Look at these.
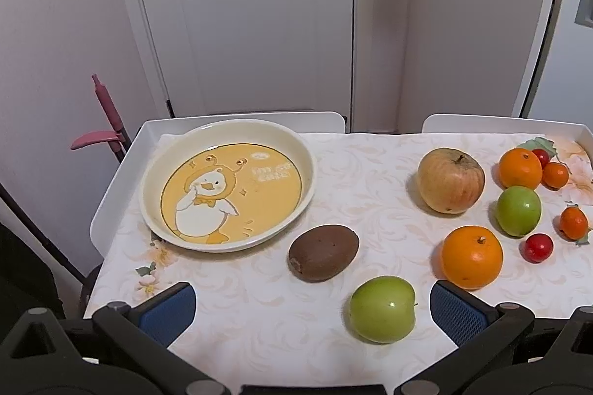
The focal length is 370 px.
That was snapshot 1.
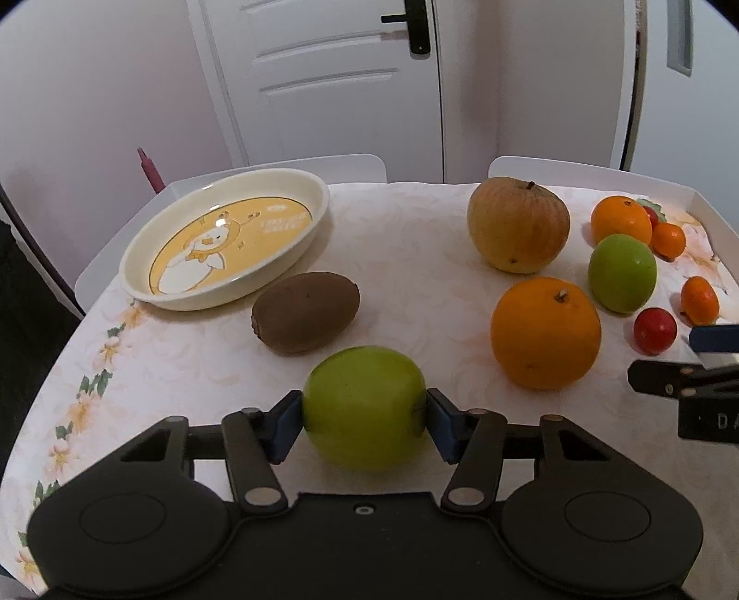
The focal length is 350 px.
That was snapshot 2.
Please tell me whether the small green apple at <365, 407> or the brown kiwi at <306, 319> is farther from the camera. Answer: the brown kiwi
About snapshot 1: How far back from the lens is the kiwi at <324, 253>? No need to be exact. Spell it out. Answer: thirty-two centimetres
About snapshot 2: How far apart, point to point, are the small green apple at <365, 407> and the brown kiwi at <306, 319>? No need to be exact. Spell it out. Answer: eight centimetres
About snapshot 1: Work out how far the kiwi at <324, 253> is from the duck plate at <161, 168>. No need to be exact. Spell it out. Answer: twenty-three centimetres
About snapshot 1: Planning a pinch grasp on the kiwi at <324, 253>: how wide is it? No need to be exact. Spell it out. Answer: five centimetres
